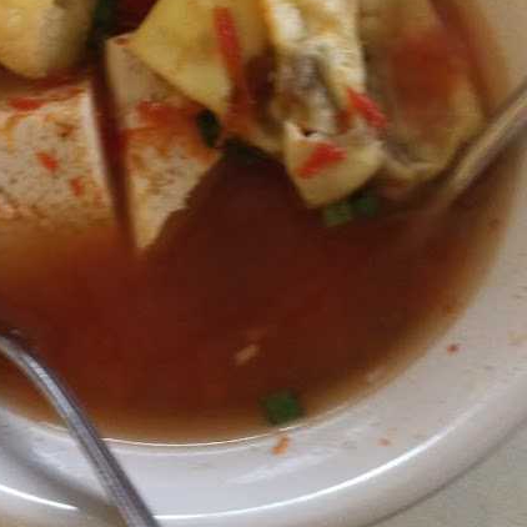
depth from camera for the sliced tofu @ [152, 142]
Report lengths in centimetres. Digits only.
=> 33.0
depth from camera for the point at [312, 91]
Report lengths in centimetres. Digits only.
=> 32.0
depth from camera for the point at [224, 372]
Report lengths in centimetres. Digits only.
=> 31.8
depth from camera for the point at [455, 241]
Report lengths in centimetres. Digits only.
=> 32.4
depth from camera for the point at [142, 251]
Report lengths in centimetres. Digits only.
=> 33.2
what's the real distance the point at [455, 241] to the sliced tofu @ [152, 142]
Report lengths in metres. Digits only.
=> 0.071
